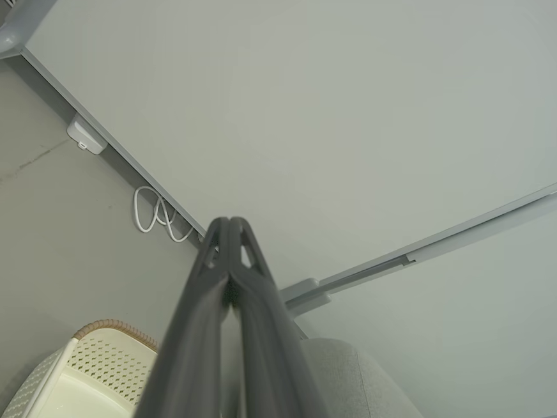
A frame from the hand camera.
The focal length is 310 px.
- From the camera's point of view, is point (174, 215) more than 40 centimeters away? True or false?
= True.
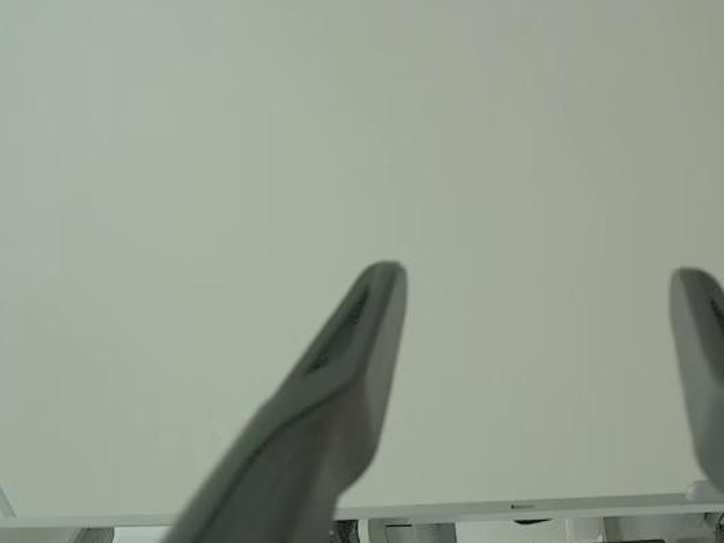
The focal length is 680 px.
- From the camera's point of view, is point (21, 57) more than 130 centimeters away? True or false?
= False.
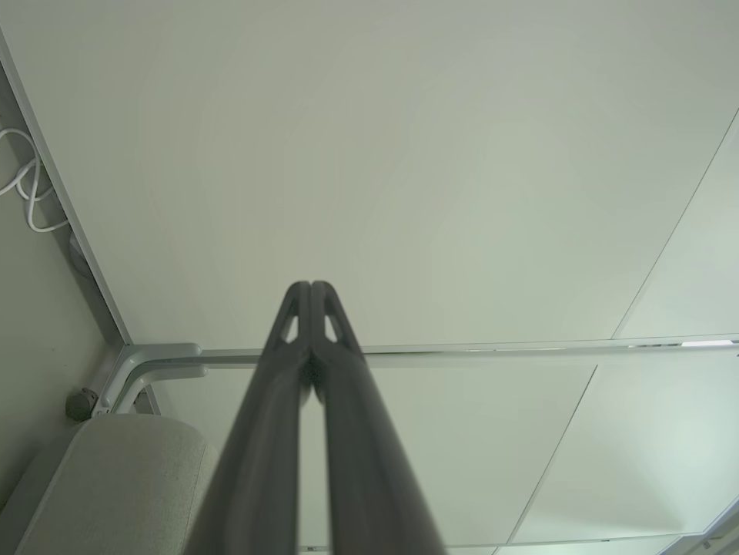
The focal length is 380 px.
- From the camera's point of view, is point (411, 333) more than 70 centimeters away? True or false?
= True.
